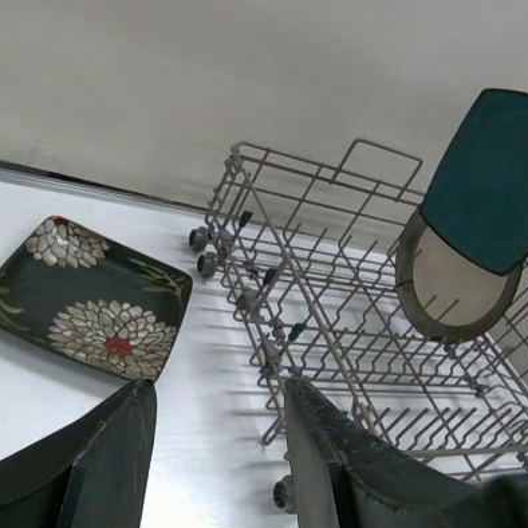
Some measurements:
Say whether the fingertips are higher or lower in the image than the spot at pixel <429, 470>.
higher
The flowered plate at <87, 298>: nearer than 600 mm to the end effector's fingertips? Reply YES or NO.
YES
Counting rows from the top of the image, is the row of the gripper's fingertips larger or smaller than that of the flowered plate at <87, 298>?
larger
